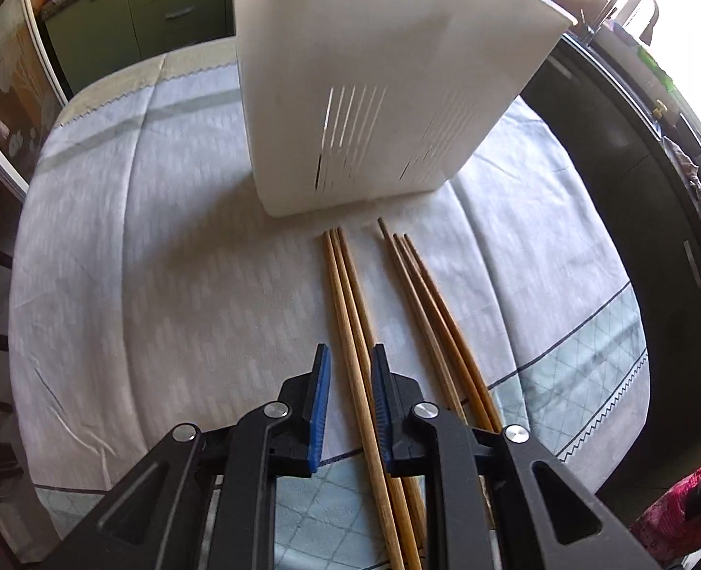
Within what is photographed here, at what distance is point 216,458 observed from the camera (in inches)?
2.44

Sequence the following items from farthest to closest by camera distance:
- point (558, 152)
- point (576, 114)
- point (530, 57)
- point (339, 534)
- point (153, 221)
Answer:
point (576, 114) > point (558, 152) > point (153, 221) > point (339, 534) > point (530, 57)

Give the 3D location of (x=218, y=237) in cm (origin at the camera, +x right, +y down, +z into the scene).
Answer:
(-8.0, -2.9, 16.7)

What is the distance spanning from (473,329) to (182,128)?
0.27m

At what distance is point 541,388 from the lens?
17.3 cm

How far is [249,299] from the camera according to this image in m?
0.16

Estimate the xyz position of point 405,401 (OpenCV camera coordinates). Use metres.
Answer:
(0.016, 0.035, 0.084)

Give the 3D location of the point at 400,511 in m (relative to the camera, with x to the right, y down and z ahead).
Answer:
(0.028, 0.127, 0.130)

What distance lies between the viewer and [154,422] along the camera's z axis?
126 mm

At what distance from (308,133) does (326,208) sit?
0.241 ft

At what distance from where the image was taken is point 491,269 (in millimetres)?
195

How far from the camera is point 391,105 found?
0.11 metres

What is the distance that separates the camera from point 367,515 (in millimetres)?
131

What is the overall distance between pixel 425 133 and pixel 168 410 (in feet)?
0.66

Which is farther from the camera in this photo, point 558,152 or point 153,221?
point 558,152

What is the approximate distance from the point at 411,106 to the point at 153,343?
180 mm

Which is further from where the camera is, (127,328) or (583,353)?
(583,353)

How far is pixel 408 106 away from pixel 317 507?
0.20m

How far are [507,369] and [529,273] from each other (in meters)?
0.08

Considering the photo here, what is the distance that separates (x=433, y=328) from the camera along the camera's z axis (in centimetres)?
17.3

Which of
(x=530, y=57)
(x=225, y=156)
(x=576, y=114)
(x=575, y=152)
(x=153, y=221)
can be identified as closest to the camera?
(x=530, y=57)

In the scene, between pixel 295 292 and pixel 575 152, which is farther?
pixel 575 152

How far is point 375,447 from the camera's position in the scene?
142 mm
